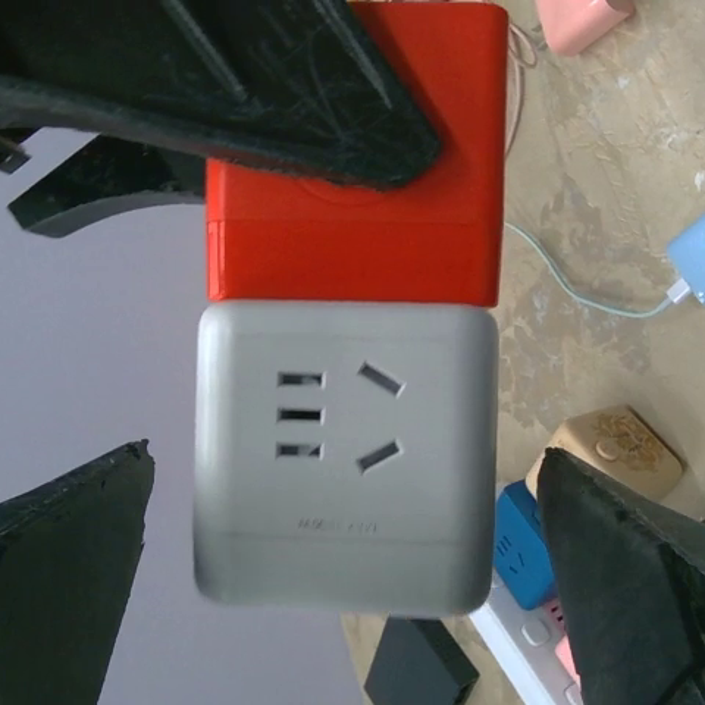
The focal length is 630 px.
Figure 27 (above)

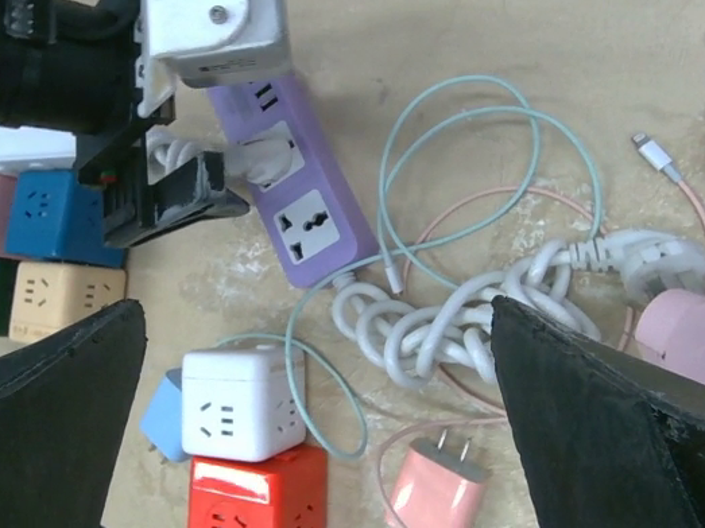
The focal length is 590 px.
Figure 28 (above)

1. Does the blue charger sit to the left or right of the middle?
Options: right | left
left
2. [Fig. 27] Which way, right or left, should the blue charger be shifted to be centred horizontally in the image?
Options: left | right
left
